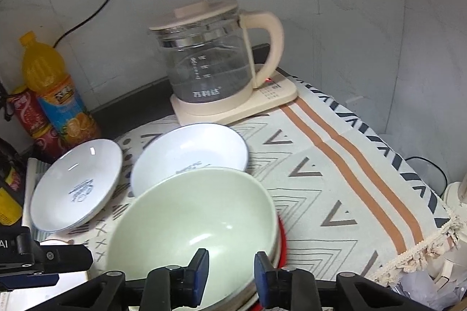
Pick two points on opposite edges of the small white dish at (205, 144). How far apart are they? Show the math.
Actual span ≈ 16.9 cm
Edge pixels: (133, 167), (244, 141)
Span in pixels = √((244 - 133)² + (167 - 141)²) = 114 px
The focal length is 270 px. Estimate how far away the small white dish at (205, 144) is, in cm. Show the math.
Depth = focal length × actual span / span in pixels = 270 × 16.9 / 114 = 40.0 cm
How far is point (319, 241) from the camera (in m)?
0.294
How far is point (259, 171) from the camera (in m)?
0.373
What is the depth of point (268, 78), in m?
0.446
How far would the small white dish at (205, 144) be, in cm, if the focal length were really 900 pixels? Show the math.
Depth = focal length × actual span / span in pixels = 900 × 16.9 / 114 = 133.4 cm
